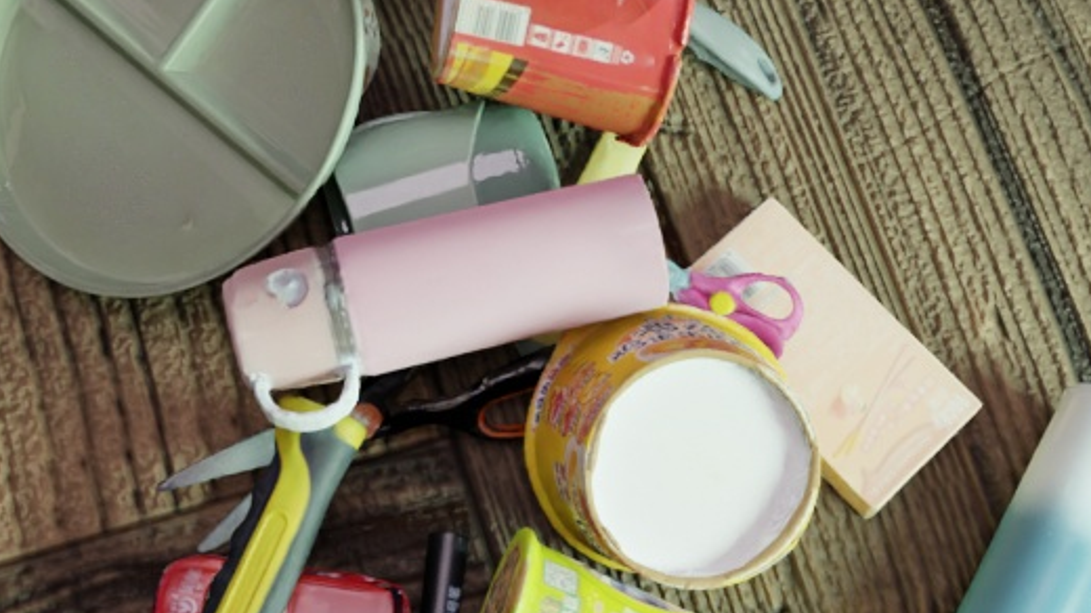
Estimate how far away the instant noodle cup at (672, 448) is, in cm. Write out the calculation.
Edges: (523, 450), (818, 450)
Actual span parallel to the image plane ≈ 13.8 cm
Span in the image = 818 - 523 = 295 px
Focal length ≈ 1930 px
Distance from the camera = focal length · actual span / span in the image = 1930 · 13.8 / 295 = 90.3 cm
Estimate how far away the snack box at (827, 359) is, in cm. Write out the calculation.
Edges: (708, 247), (925, 463)
Actual span parallel to the image plane ≈ 15.9 cm
Span in the image = √((925 - 708)² + (463 - 247)²) = 306 px
Distance from the camera = focal length · actual span / span in the image = 1930 · 15.9 / 306 = 100.3 cm
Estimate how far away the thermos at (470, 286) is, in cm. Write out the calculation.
Edges: (235, 362), (661, 236)
Actual span parallel to the image plane ≈ 20.3 cm
Span in the image = √((661 - 235)² + (362 - 236)²) = 444 px
Distance from the camera = focal length · actual span / span in the image = 1930 · 20.3 / 444 = 88.2 cm
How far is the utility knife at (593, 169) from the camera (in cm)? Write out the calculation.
Edges: (622, 139), (523, 354)
Actual span parallel to the image plane ≈ 12.4 cm
Span in the image = √((622 - 523)² + (354 - 139)²) = 237 px
Distance from the camera = focal length · actual span / span in the image = 1930 · 12.4 / 237 = 101.0 cm
